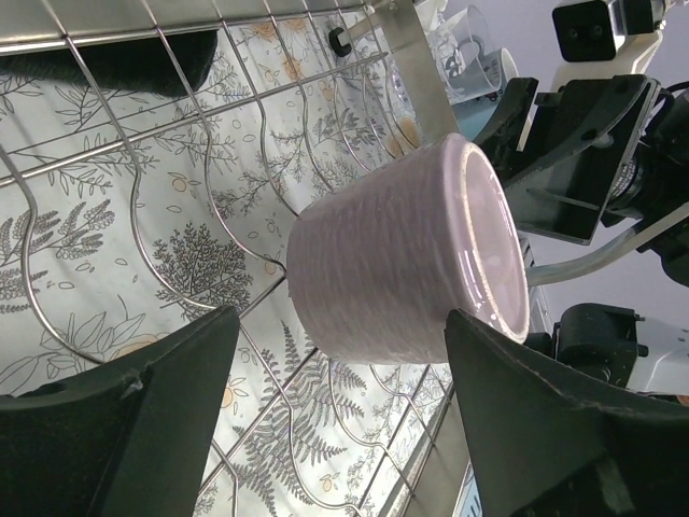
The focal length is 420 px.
range to the point at column 194, row 87 (centimetres): 23
camera-to-point at column 75, row 195 distance (centimetres): 18
proximity winner the point at column 221, row 83 vs the point at column 58, row 124: point at column 58, row 124
estimated 3D distance, the point at column 29, row 138 to the point at column 194, row 87 (centimetres): 9
viewer distance to the point at column 29, row 138 (centimetres): 17
proximity winner the point at column 31, row 80 vs the point at column 219, row 265: point at column 31, row 80
